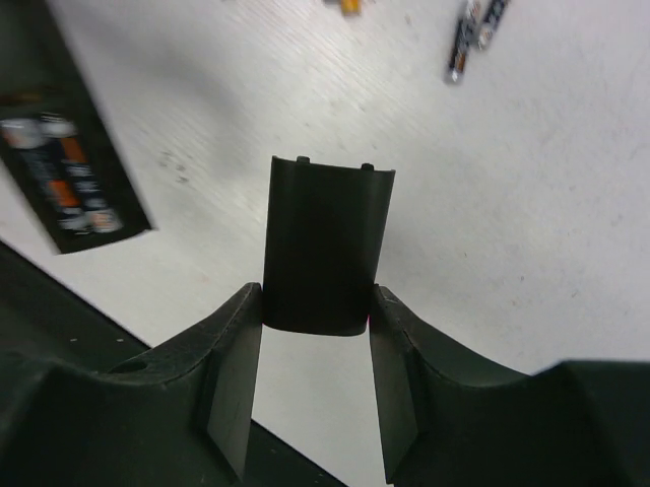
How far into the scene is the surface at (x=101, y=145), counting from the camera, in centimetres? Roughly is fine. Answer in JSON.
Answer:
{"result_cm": 14}
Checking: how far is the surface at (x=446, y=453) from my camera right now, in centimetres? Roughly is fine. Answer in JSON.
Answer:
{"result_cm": 6}
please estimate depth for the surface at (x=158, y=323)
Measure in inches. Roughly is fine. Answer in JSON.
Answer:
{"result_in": 11}
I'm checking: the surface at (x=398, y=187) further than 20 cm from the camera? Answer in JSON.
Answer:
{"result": true}
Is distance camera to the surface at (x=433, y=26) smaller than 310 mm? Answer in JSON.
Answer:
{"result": true}
